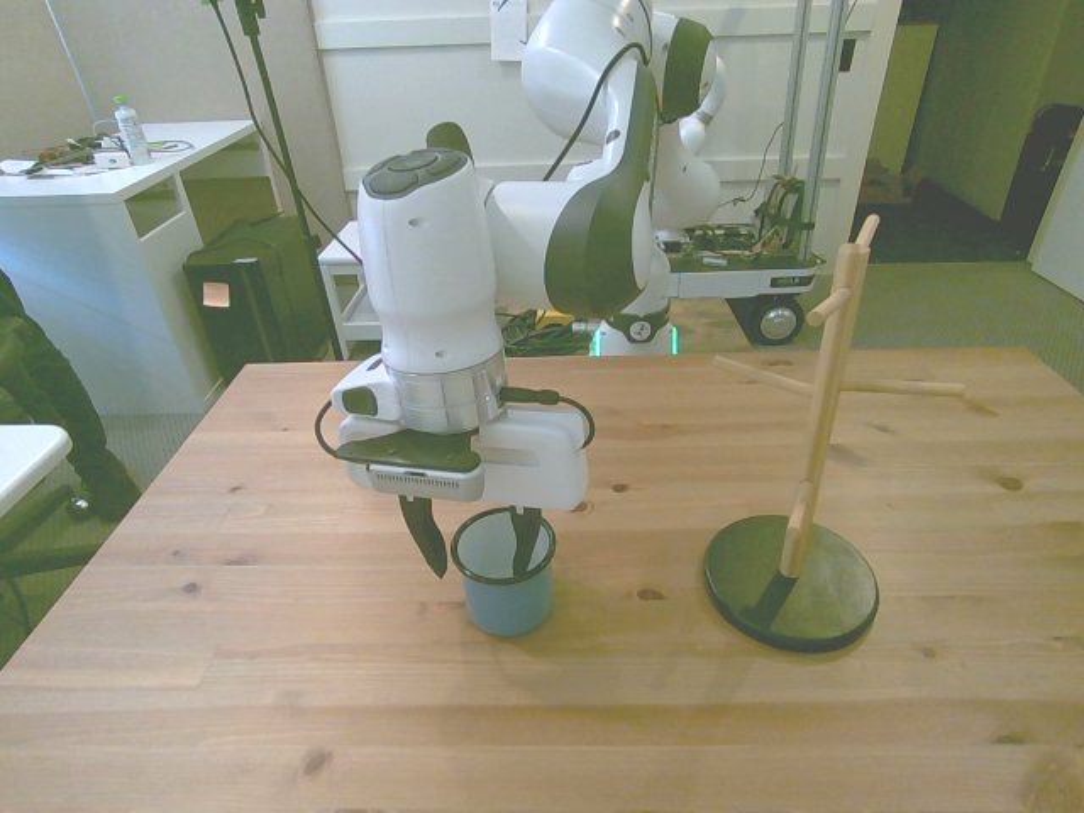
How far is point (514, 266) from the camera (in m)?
0.467
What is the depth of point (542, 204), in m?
0.457
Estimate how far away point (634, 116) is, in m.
0.512
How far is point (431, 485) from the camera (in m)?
0.526
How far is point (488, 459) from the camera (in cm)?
49.5
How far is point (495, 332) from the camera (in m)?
0.460
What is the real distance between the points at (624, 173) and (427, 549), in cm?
34.9
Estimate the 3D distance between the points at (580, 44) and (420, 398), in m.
0.342
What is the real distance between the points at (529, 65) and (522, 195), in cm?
20.1
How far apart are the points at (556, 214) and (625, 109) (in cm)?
13.6
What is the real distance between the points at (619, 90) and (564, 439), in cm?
29.0
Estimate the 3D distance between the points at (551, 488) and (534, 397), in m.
0.072
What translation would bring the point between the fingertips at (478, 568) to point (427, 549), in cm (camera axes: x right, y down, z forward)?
-4.4, -1.9, -0.9
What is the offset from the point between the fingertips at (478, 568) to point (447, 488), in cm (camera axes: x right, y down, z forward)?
-1.8, -7.9, -6.2
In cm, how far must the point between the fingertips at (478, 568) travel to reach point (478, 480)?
11.7
